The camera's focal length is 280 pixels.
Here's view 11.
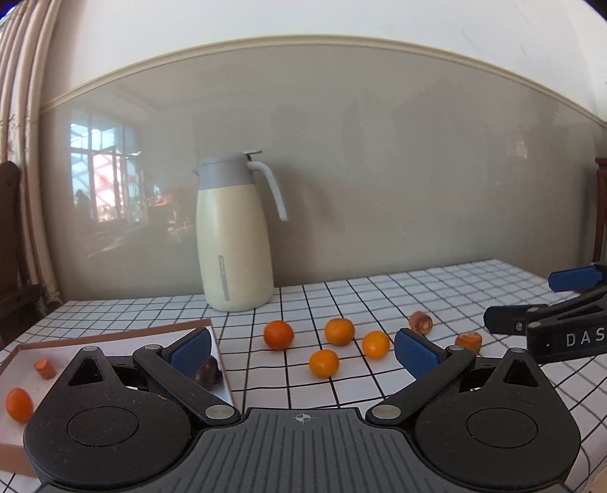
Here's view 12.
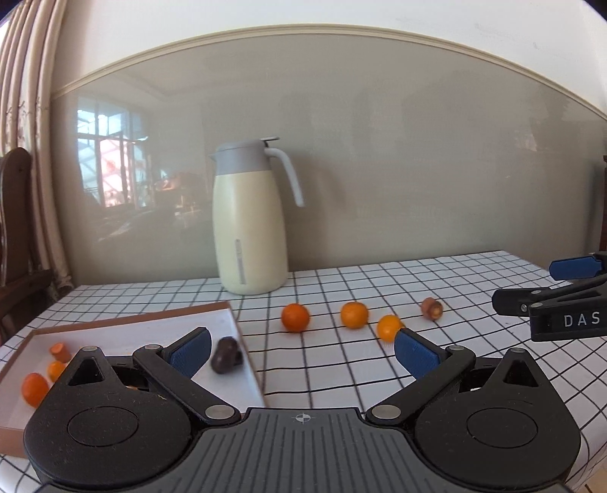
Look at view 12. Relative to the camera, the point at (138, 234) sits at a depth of 60.7 cm.
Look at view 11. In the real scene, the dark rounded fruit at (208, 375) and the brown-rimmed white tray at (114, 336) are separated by 16.7 cm, point to point.
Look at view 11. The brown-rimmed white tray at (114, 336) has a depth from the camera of 31.8 cm.
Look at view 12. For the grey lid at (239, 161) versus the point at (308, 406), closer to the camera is the point at (308, 406).
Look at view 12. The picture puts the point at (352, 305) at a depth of 38.0 cm.
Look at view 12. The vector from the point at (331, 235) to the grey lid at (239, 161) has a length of 27.5 cm.
